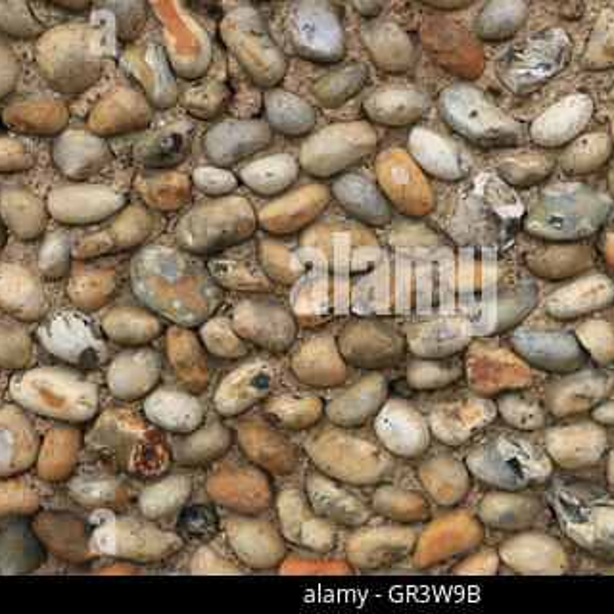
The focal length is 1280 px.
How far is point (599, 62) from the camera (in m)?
1.120
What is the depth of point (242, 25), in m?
1.118
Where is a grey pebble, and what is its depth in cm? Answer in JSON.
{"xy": [568, 212], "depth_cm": 111.6}
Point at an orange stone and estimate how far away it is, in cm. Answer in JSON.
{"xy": [313, 566], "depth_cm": 112.4}
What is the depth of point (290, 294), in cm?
113.8
